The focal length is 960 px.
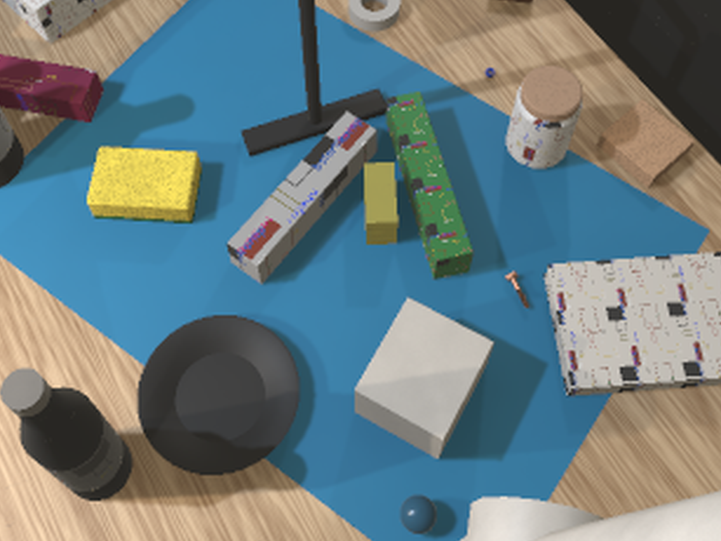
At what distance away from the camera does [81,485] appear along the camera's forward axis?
0.823m

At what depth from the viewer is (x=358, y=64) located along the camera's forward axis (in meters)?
1.074

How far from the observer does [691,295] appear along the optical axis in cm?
93.5

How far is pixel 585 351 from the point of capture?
0.912m

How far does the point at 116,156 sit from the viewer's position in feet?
3.229

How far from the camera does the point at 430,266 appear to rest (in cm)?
96.5

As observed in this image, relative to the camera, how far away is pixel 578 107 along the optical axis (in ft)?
3.067
